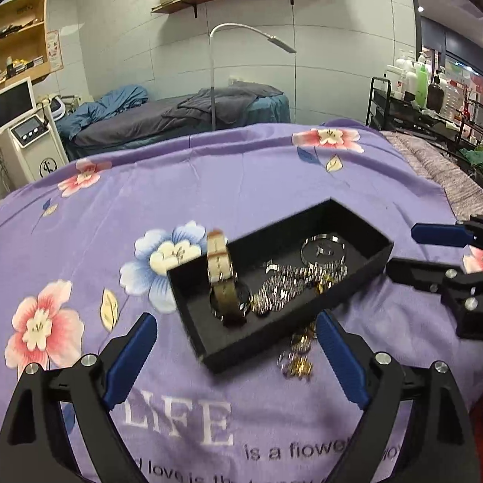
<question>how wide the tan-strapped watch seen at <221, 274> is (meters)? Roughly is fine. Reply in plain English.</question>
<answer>It's about 0.02 m across.</answer>
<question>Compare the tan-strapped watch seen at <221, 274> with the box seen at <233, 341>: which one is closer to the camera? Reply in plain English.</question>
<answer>That's the box.</answer>
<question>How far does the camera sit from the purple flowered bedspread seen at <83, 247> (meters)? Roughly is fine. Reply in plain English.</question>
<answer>That's 0.30 m.</answer>
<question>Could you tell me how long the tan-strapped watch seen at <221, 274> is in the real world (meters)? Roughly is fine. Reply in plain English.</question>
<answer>I'd put the tan-strapped watch seen at <221, 274> at 0.08 m.</answer>
